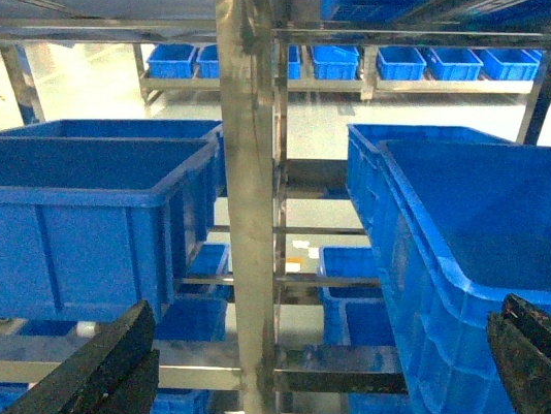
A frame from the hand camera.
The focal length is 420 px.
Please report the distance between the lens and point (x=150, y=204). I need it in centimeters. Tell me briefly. It's about 45.4 cm away.
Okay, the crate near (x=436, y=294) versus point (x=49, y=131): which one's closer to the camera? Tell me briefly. Looks like the crate near (x=436, y=294).
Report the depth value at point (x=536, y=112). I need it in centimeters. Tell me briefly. Around 101.1 cm.
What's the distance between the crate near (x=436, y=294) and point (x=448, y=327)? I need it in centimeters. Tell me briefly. Roughly 2.7 cm in a straight line.
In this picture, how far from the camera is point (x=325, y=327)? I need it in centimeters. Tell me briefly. The camera is 107.8 cm from point (x=325, y=327).
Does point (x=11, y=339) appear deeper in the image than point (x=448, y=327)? yes
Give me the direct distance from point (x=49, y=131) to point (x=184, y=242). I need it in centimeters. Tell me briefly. I get 68.0 cm.
